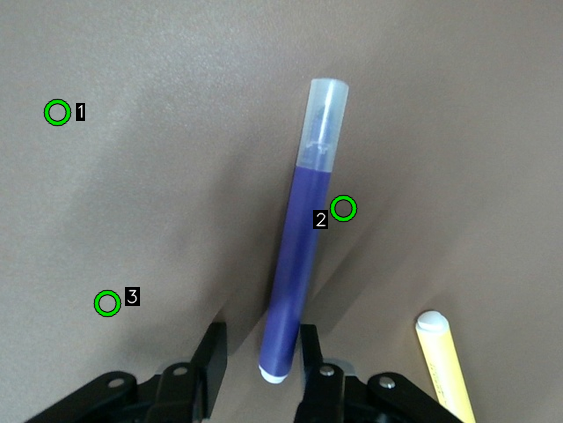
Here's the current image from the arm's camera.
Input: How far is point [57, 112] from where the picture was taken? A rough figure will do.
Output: 12 centimeters
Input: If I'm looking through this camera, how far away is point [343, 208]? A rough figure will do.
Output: 15 centimeters
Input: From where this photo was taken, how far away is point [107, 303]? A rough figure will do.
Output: 14 centimeters
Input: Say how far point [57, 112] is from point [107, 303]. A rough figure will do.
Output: 8 centimeters
